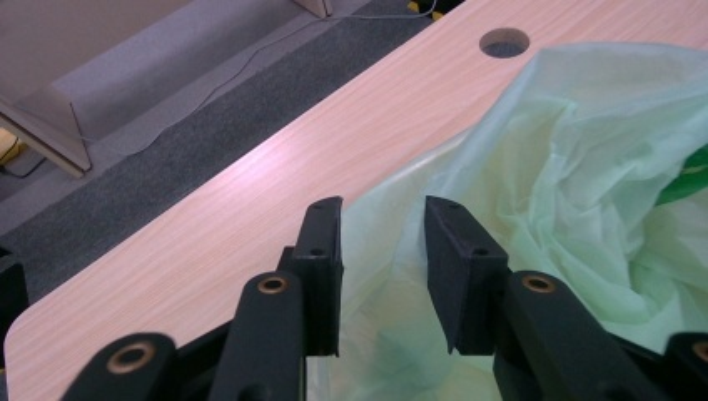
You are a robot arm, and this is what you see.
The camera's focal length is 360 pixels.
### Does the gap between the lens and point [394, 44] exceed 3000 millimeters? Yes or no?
No.

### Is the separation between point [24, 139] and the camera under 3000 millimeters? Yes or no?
Yes.

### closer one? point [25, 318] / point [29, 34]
Point [25, 318].

